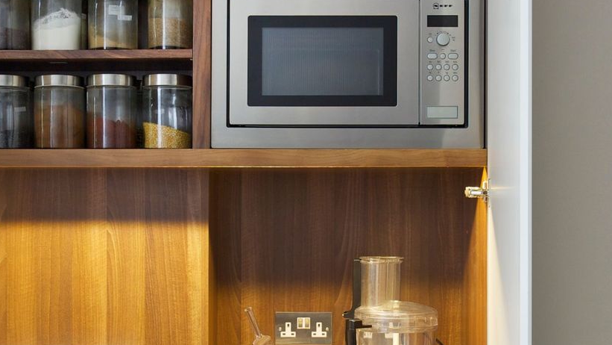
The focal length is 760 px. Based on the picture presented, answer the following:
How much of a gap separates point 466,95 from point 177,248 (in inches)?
29.2

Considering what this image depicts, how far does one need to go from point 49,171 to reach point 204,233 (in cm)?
41

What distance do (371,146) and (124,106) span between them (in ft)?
1.81

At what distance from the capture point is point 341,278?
1.93 meters

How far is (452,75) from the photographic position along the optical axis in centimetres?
165

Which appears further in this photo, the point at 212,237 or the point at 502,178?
the point at 212,237

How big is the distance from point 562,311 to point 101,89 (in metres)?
1.19

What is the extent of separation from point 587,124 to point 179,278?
1033 millimetres

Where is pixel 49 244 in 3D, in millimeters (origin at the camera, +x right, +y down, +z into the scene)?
(-611, 172, 1810)

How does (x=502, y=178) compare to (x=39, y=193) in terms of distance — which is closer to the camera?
(x=502, y=178)

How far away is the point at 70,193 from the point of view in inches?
71.3

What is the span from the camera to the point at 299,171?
1941 mm

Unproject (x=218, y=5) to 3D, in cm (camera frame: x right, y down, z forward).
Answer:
(-19, -36, 166)

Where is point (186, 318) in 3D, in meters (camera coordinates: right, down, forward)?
(-0.28, 0.34, 1.77)

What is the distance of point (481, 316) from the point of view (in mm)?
1627

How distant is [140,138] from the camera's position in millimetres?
1702

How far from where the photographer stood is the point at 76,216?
1.81 m

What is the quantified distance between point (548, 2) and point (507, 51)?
2.12 feet

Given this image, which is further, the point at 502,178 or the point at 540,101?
the point at 540,101

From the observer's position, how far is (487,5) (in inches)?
64.7

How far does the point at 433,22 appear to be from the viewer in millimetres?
1653
